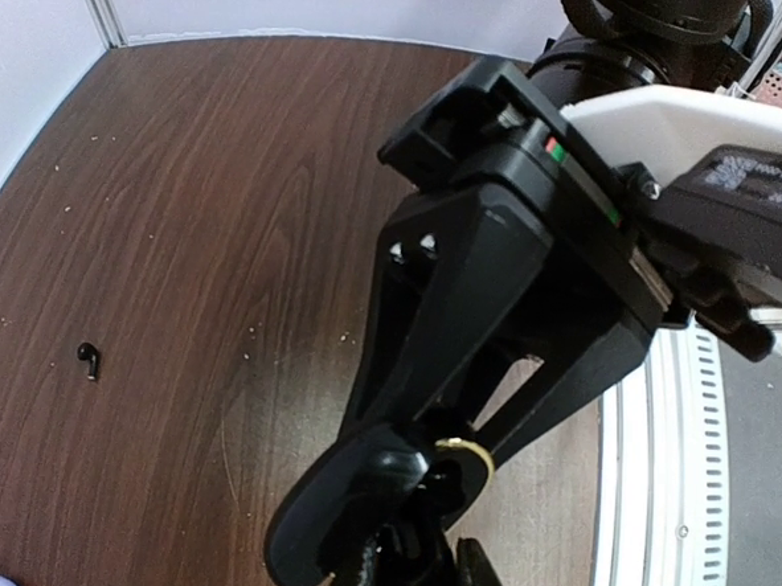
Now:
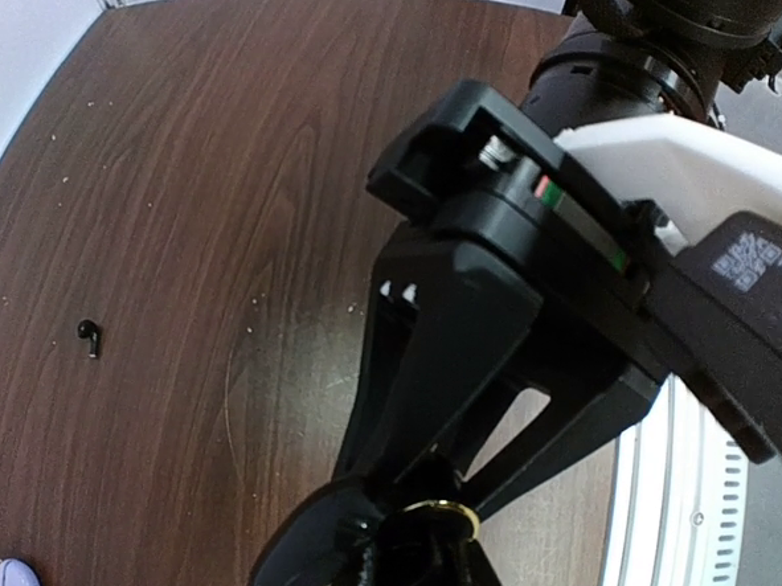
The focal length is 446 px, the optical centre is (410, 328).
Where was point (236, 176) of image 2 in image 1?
[234, 212]
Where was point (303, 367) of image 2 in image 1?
[298, 391]
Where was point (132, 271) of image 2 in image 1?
[133, 298]
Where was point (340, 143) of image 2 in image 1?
[333, 184]
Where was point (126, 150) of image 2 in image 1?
[128, 183]
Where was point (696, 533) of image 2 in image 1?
[682, 545]
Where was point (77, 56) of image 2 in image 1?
[81, 91]
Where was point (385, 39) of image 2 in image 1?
[376, 87]
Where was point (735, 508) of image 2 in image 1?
[719, 521]
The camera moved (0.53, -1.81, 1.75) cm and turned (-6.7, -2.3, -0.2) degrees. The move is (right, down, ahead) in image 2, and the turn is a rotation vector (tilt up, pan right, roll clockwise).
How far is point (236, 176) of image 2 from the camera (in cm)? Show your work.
Same point in image 1: (234, 212)
Lens distortion: too large to triangulate
Estimated depth ≈ 34.9 cm
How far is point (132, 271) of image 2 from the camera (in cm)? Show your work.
Same point in image 1: (133, 298)
Lens distortion: too large to triangulate
Estimated depth ≈ 32.1 cm
